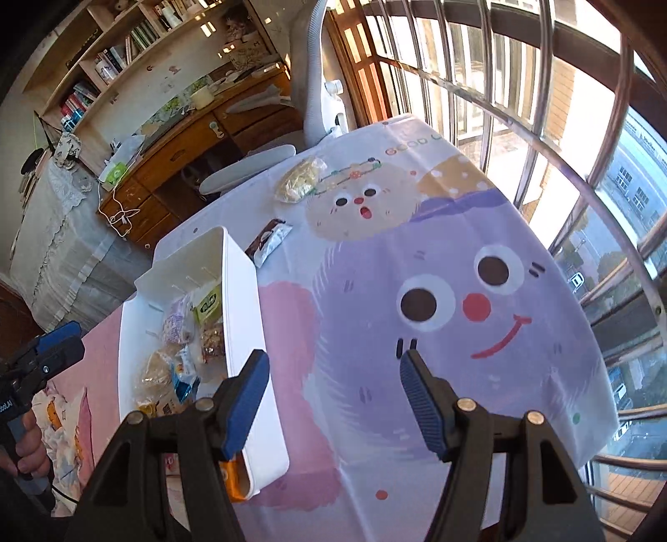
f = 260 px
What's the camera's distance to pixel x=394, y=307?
Around 27.7 cm

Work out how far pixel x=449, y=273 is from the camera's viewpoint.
Around 27.2 cm

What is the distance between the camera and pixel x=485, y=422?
Around 6.1 cm

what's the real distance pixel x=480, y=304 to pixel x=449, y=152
Around 26.4 cm

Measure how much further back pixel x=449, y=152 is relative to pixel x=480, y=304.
Around 10.1 cm

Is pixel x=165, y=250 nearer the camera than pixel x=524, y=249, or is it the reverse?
Pixel x=524, y=249

